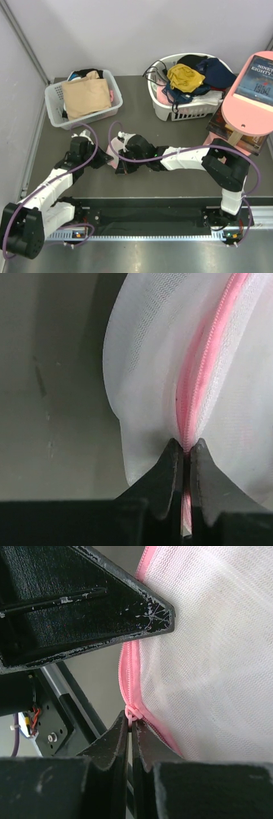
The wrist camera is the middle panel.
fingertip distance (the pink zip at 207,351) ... 5 centimeters
